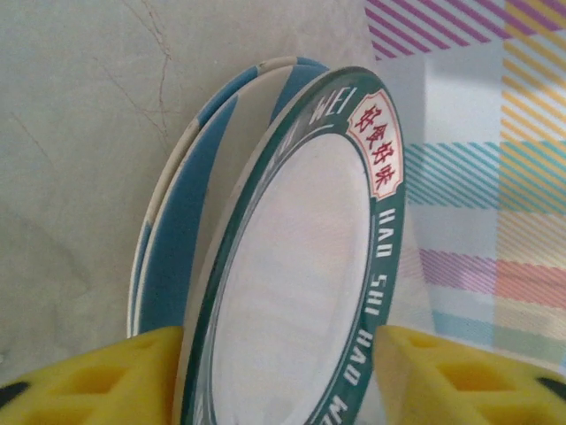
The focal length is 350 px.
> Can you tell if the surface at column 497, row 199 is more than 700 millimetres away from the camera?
Nope
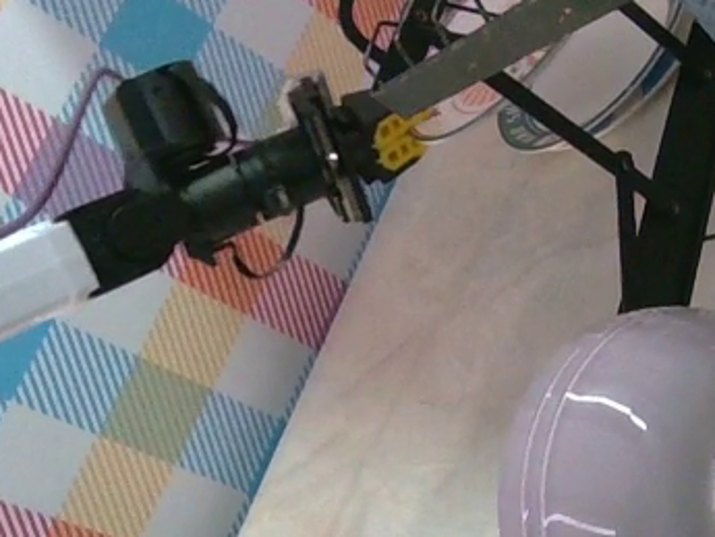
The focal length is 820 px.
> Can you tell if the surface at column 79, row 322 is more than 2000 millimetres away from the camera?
Nope
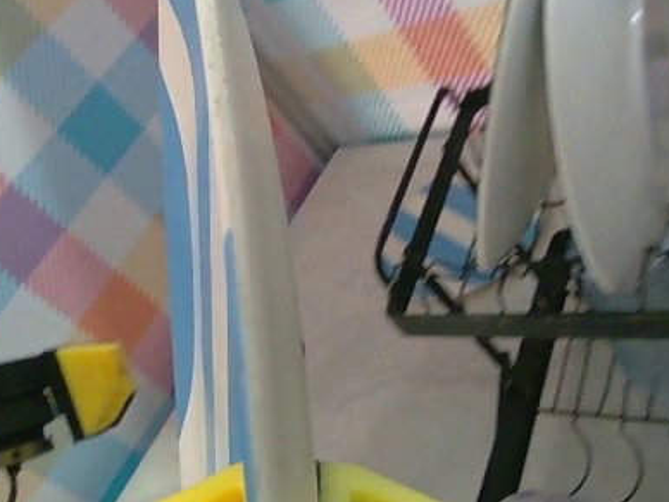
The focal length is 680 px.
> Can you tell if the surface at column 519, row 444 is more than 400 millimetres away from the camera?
Yep
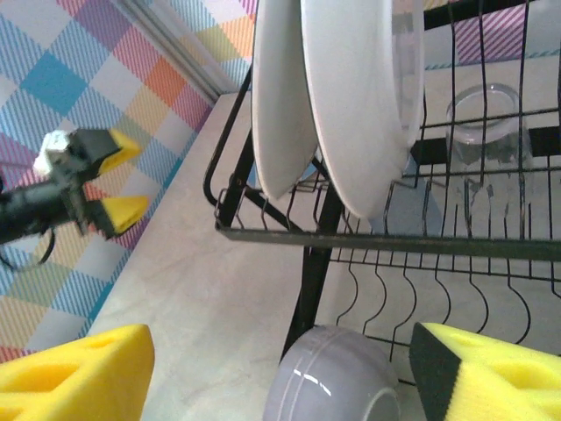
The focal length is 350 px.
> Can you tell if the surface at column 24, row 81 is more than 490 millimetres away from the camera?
Yep
